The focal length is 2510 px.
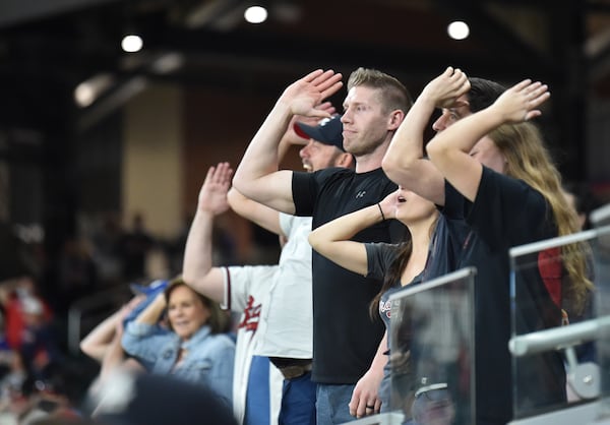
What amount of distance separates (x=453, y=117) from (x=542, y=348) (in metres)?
1.36

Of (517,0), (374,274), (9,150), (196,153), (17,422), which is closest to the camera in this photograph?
(374,274)

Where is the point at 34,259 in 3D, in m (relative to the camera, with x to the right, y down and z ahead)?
(-3.74, 0.65, 34.60)

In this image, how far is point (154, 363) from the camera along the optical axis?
13406 millimetres

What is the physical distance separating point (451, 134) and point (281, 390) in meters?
3.72

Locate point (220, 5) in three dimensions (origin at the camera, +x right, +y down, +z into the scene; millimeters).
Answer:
(-1322, -3221, 39005)

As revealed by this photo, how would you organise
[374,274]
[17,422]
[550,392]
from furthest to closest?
[17,422]
[374,274]
[550,392]

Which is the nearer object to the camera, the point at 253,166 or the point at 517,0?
the point at 253,166

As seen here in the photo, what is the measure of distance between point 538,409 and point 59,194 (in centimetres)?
3087

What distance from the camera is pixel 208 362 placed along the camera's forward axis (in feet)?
40.9

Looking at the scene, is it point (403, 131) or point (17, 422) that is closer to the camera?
point (403, 131)

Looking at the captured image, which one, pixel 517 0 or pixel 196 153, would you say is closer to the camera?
pixel 517 0

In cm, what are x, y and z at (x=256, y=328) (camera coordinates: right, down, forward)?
(-21, 52, 1113)

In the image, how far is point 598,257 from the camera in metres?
6.49

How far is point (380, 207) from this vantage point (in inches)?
344

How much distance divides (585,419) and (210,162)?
40920 mm

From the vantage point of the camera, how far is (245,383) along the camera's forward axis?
11.0m

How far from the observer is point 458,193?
715 centimetres

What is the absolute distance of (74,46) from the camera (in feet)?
111

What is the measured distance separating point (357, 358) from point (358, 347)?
45mm

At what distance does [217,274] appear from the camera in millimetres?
11668

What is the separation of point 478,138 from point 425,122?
507 millimetres

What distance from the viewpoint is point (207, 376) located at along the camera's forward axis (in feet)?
40.2
